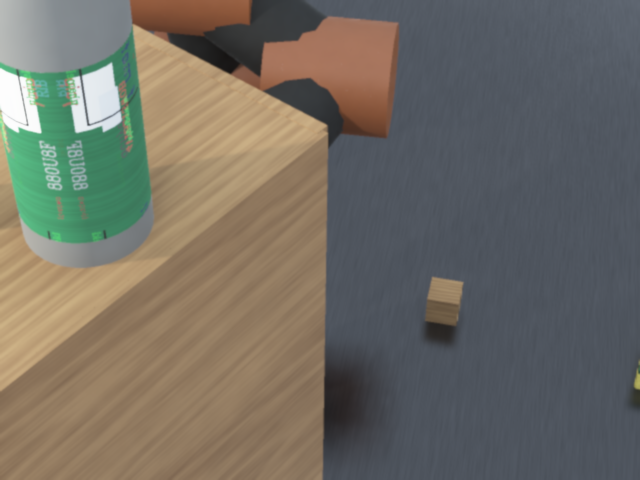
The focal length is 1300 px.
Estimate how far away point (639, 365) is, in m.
1.171
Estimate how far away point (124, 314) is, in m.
0.557
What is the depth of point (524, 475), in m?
1.115
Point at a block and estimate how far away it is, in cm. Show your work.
Location: (444, 301)
Opposite edges: (440, 322), (447, 280)
Size in the image = √((447 − 440)² + (322 − 280)²) = 43 px
Actual size ≈ 4.0 cm
Distance = focal length × actual size / size in the image = 1300 × 4.0 / 43 = 120.9 cm
